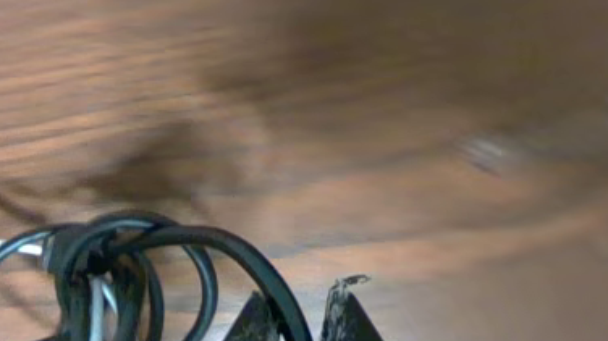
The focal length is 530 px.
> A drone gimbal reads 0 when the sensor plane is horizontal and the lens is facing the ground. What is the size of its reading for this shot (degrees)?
About 1°.
